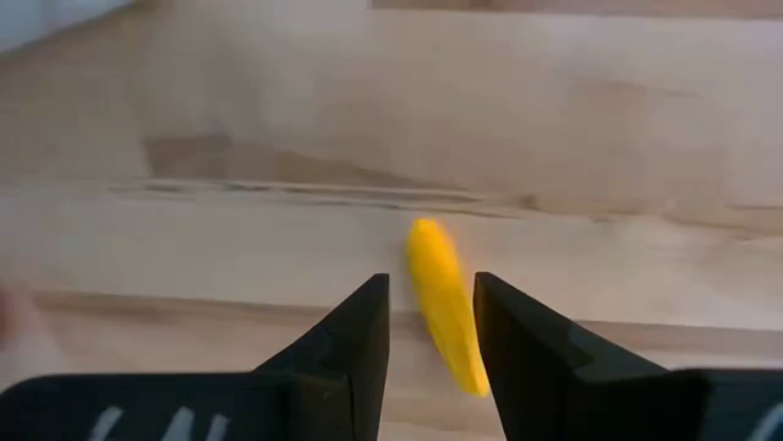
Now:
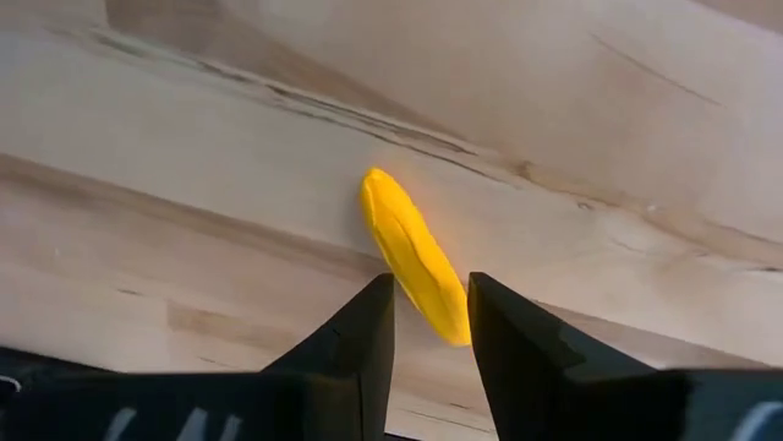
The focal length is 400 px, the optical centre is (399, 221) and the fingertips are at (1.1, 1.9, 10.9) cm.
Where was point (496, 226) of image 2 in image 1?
[520, 258]
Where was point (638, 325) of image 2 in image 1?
[697, 323]
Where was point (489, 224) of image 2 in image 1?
[514, 258]
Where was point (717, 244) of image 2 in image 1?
[760, 225]
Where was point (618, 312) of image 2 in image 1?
[671, 314]
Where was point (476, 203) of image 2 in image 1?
[496, 243]
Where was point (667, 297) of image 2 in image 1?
[720, 287]
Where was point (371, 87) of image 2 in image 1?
[375, 167]
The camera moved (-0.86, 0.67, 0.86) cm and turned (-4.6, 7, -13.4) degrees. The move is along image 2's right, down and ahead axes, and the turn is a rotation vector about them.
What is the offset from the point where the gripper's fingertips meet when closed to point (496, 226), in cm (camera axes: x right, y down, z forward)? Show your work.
Same point in image 1: (520, 258)
Lens distortion: small
Corrected for the turn = (520, 258) rotated by (4.6, -7, 13.4) degrees = (460, 246)
Shift in x = 460 − 496 = -36 px
Pixels from centre = 460 − 399 = 61 px
Depth = (focal length × move right − pixels from centre × move ahead) / shift = (400 × (-0.86) − 61 × 0.86) / (-36) = (-344 − 52.46) / (-36) = -396.46 / (-36) = 11.0 cm
Right of the camera = (x − centre x) × depth / focal length = (496 − 399) × 11.0 / 400 = 2.7 cm
Down from the camera = (y − centre y) × depth / focal length = (226 − 221) × 11.0 / 400 = 0.1 cm
Offset = (right, down, depth) − fingertips = (2.7, 0.1, 11.0) − (1.1, 1.9, 10.9) = (1.6, -1.8, 0.1) cm
Is that point where the fingertips would close? maybe
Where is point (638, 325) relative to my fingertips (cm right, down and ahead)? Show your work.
Same point in image 1: (697, 323)
Lens distortion: small
Corrected for the turn = (697, 323) rotated by (4.6, -7, 13.4) degrees = (598, 338)
Shift in x = 598 − 638 = -40 px
Pixels from centre = 598 − 399 = 199 px
Depth = (focal length × move right − pixels from centre × move ahead) / shift = (400 × (-0.86) − 199 × 0.86) / (-40) = (-344 − 171.14) / (-40) = -515.14 / (-40) = 12.9 cm
Right of the camera = (x − centre x) × depth / focal length = (638 − 399) × 12.9 / 400 = 7.7 cm
Down from the camera = (y − centre y) × depth / focal length = (325 − 221) × 12.9 / 400 = 3.4 cm
Offset = (right, down, depth) − fingertips = (7.7, 3.4, 12.9) − (1.1, 1.9, 10.9) = (6.6, 1.5, 2.0) cm
Is that point where the fingertips would close? no
